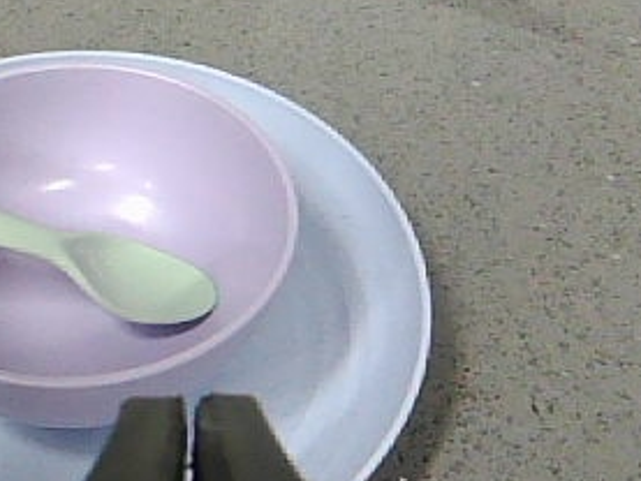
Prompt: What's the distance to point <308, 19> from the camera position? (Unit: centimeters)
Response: 52.6 cm.

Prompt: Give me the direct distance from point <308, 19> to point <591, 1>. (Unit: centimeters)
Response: 13.4 cm.

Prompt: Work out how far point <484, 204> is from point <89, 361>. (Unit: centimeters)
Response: 16.9 cm.

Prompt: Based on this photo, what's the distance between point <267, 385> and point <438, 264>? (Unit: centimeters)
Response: 9.0 cm.

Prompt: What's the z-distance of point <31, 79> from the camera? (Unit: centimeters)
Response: 38.5 cm.

